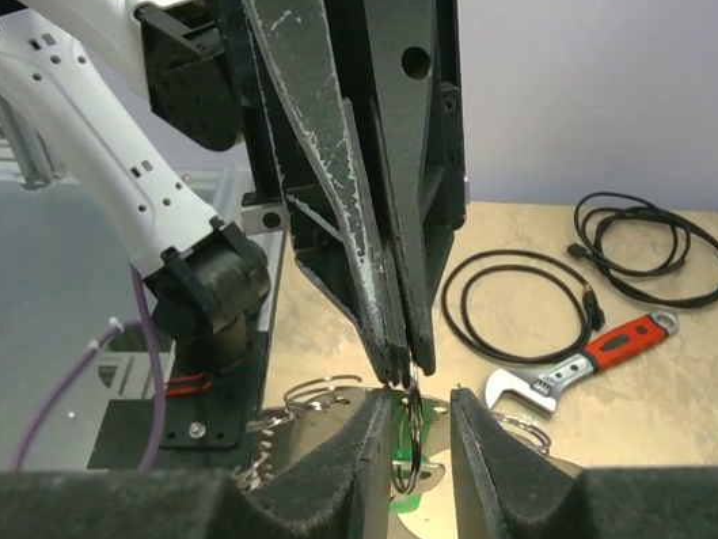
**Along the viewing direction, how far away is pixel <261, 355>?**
About 579 mm from the camera.

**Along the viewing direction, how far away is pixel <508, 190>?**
About 788 mm from the camera.

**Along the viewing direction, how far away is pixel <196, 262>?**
About 469 mm from the camera.

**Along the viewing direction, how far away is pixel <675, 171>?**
About 763 mm from the camera.

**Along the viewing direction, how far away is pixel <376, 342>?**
About 140 mm from the camera.

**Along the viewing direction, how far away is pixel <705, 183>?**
About 774 mm from the camera.

